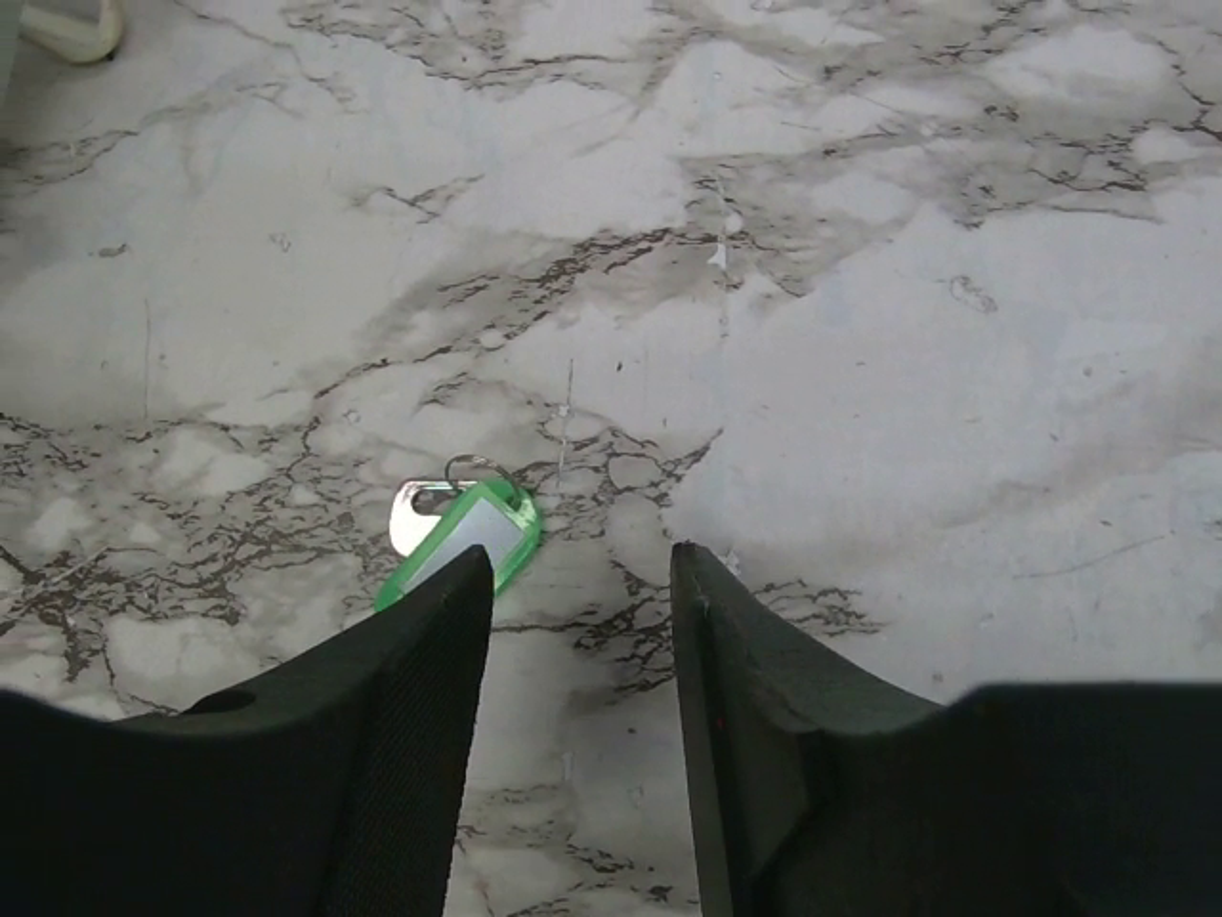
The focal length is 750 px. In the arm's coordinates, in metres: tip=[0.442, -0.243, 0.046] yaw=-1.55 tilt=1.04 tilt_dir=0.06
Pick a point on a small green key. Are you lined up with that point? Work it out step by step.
Small green key: at (493, 514)
Spot straight below the gripper: (593, 566)
Error right in the picture: about -0.024 m
Error up in the picture: about 0.011 m
Picture right, in the arm's axes = (cos(yaw), sin(yaw)) = (cos(-1.55), sin(-1.55)) = (0.021, -1.000)
Picture up, in the arm's axes = (-sin(yaw), cos(yaw)) = (1.000, 0.021)
Move = error right * picture right + error up * picture up = -0.024 * (0.021, -1.000) + 0.011 * (1.000, 0.021) = (0.010, 0.024) m
Goal = tip + move = (0.442, -0.243) + (0.010, 0.024) = (0.452, -0.219) m
Distance to move = sqrt(0.010^2 + 0.024^2) = 0.026 m
Lined up (within 0.02 m)? 0.026 >= 0.02, so no
